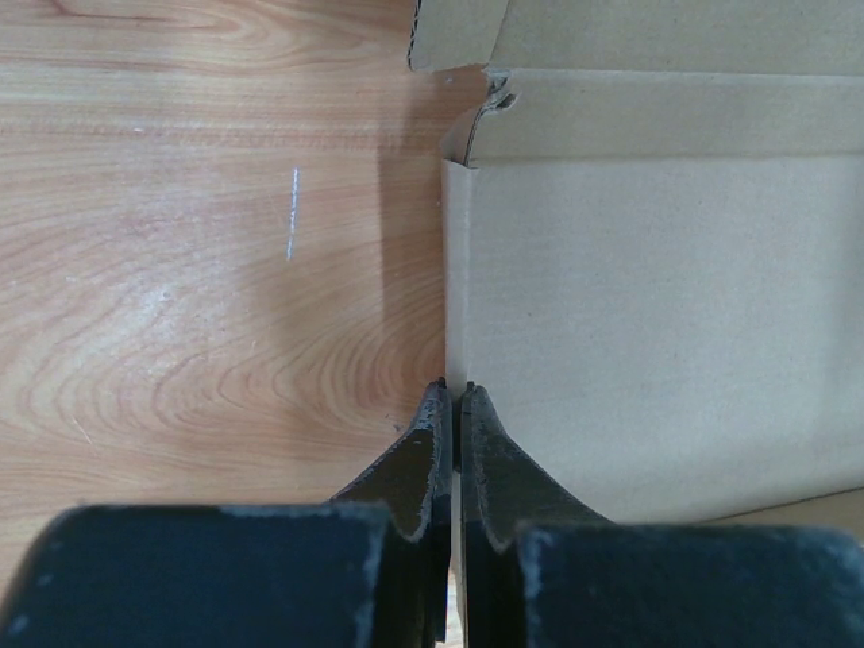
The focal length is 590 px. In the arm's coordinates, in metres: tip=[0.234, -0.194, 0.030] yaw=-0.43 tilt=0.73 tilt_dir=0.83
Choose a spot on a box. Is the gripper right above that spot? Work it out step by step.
Box: at (737, 174)
Where the gripper would land: (438, 375)
Gap right in the picture: about 0.091 m
Gap up in the picture: about 0.060 m
Picture right, in the arm's axes = (cos(yaw), sin(yaw)) = (cos(-0.43), sin(-0.43)) = (0.909, -0.417)
Picture up, in the arm's axes = (-sin(yaw), cos(yaw)) = (0.417, 0.909)
Move = gap right * picture right + gap up * picture up = 0.091 * (0.909, -0.417) + 0.060 * (0.417, 0.909) = (0.108, 0.017) m
New position = tip + move = (0.234, -0.194) + (0.108, 0.017) = (0.342, -0.177) m
Distance to move = sqrt(0.108^2 + 0.017^2) = 0.109 m
Lined up (within 0.02 m)? 0.109 >= 0.02, so no
